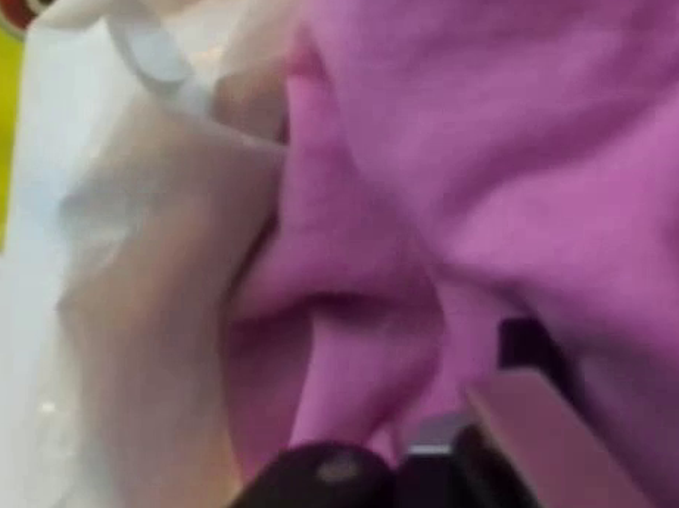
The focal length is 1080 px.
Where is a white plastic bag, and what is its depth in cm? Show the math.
Position in the image: (146, 156)
Endpoints: (19, 124), (273, 199)
Apparent size = √((273 − 19)² + (199 − 124)²) = 265 px
Real size ≈ 3.6 cm
Distance = focal length × real size / apparent size = 1080 × 3.6 / 265 = 14.7 cm
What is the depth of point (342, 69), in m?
0.140
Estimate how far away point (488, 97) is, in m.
0.135
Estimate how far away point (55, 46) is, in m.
0.149
